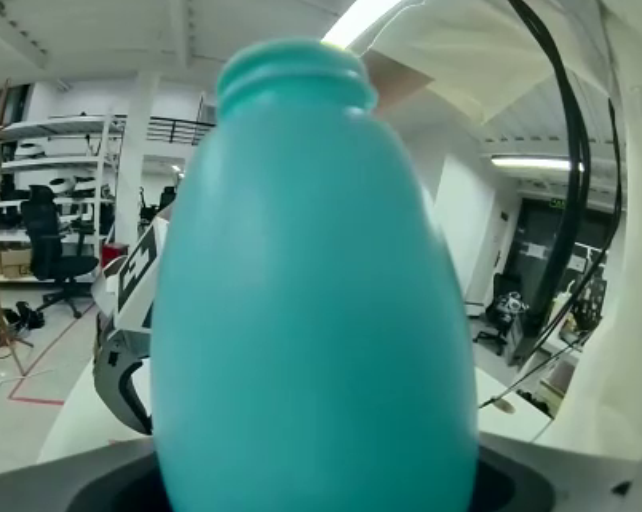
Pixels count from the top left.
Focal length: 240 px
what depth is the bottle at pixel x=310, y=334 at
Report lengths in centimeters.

4.5 cm

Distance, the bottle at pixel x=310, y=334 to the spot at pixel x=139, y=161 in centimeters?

370.8 cm

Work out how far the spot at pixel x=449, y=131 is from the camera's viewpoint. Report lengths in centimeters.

324.9 cm

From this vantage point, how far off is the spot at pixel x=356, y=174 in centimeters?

6.1 cm

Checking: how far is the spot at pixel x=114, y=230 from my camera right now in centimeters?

258.3 cm

